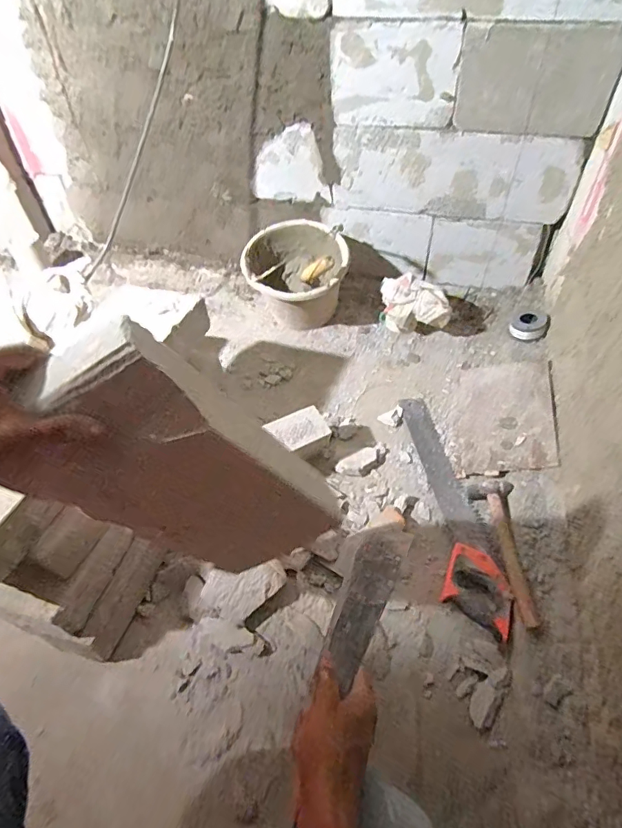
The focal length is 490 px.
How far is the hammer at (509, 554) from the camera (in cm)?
89.1
